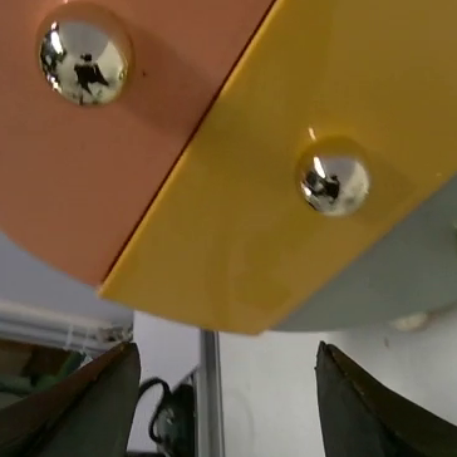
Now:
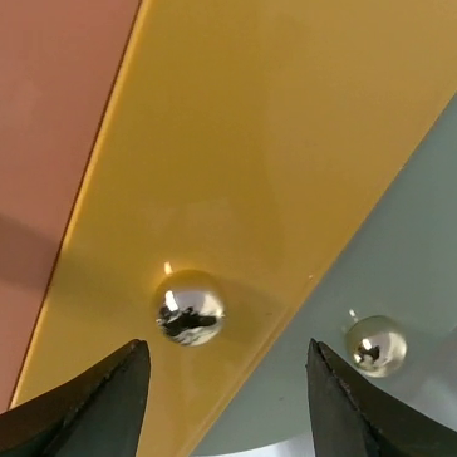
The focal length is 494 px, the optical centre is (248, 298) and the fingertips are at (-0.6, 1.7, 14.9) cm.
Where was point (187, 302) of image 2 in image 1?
[333, 170]
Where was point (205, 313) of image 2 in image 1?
[352, 182]
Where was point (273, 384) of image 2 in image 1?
[372, 271]
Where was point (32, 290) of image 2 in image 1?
[174, 136]
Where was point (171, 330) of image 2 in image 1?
[312, 196]
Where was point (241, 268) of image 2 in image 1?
[388, 145]
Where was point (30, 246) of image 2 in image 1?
[187, 86]
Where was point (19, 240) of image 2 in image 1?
[178, 77]
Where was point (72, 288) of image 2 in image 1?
[216, 138]
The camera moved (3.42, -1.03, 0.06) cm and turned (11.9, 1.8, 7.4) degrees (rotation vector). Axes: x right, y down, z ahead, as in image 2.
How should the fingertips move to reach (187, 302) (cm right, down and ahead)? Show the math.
Match in image 1: (333, 170)
Lens distortion: small
Without the rotation = (333, 170) rotated by (-11.9, -1.8, -7.4) degrees = (305, 267)
Shift in x = 305 − 187 = 118 px
Pixels from centre = 305 − 248 = 57 px
Depth = (focal length × move right − pixels from centre × move ahead) / shift = (494 × 3.42 − 57 × 0.06) / 118 = (1689.48 − 3.42) / 118 = 1686.06 / 118 = 14.3 cm
Right of the camera = (x − centre x) × depth / focal length = (187 − 248) × 14.3 / 494 = -1.8 cm
Down from the camera = (y − centre y) × depth / focal length = (302 − 298) × 14.3 / 494 = 0.1 cm
Offset = (right, down, depth) − fingertips = (-1.8, 0.1, 14.3) − (-0.6, 1.7, 14.9) = (-1.2, -1.6, -0.6) cm
Between the fingers? maybe
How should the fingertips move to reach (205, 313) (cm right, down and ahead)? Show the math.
Match in image 1: (352, 182)
Lens distortion: small
Without the rotation = (352, 182) rotated by (-11.9, -1.8, -7.4) degrees = (324, 276)
Shift in x = 324 − 205 = 119 px
Pixels from centre = 324 − 248 = 76 px
Depth = (focal length × move right − pixels from centre × move ahead) / shift = (494 × 3.42 − 76 × 0.06) / 119 = (1689.48 − 4.56) / 119 = 1684.92 / 119 = 14.2 cm
Right of the camera = (x − centre x) × depth / focal length = (205 − 248) × 14.2 / 494 = -1.2 cm
Down from the camera = (y − centre y) × depth / focal length = (313 − 298) × 14.2 / 494 = 0.4 cm
Offset = (right, down, depth) − fingertips = (-1.2, 0.4, 14.2) − (-0.6, 1.7, 14.9) = (-0.6, -1.3, -0.7) cm
Between the fingers? maybe
